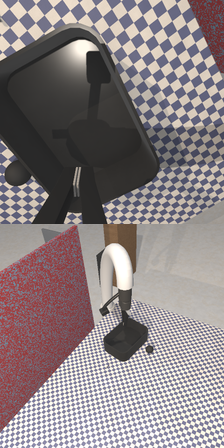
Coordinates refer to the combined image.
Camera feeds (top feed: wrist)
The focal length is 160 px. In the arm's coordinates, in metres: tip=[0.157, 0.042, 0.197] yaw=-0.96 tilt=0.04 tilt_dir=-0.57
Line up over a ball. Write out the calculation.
Ball: at (16, 174)
Spot straight below the gripper: (84, 115)
Error right in the image: about -0.101 m
Error up in the image: about -0.077 m
Image right, in the arm's axes = (cos(yaw), sin(yaw)) = (cos(-0.96), sin(-0.96)) = (0.574, -0.819)
Image up, in the arm's axes = (-sin(yaw), cos(yaw)) = (0.819, 0.574)
Move = error right * image right + error up * image up = -0.101 * (0.574, -0.819) + (-0.077) * (0.819, 0.574) = (-0.121, 0.039) m
Goal = tip + move = (0.157, 0.042) + (-0.121, 0.039) = (0.036, 0.081) m
Length of the move = sqrt((-0.121)^2 + 0.039^2) = 0.127 m
Already lined up (within 0.02 m)? 0.127 >= 0.02, so no
